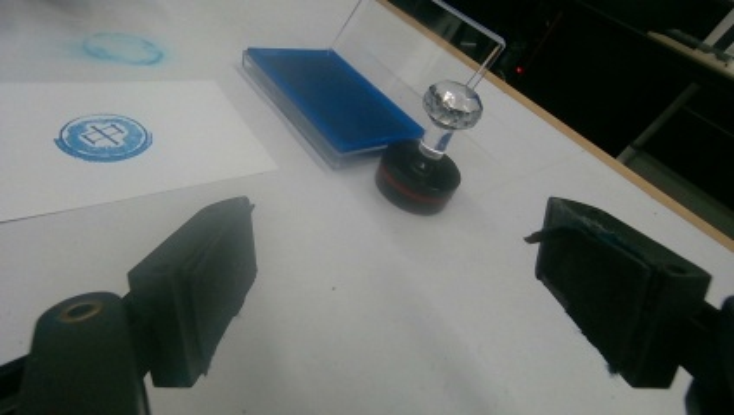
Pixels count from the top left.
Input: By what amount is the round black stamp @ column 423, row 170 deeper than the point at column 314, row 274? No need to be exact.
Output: 47 millimeters.
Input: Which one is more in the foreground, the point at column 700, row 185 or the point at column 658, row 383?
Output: The point at column 658, row 383.
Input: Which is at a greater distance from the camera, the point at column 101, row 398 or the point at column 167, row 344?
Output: The point at column 167, row 344.
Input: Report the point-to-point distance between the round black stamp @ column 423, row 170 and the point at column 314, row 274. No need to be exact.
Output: 93 millimeters.
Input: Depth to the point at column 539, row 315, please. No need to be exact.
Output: 209 millimeters.
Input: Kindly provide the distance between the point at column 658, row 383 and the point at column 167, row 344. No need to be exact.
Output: 90 millimeters.
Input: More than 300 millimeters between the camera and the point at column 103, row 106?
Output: No.
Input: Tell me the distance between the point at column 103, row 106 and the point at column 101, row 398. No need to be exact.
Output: 227 millimeters.
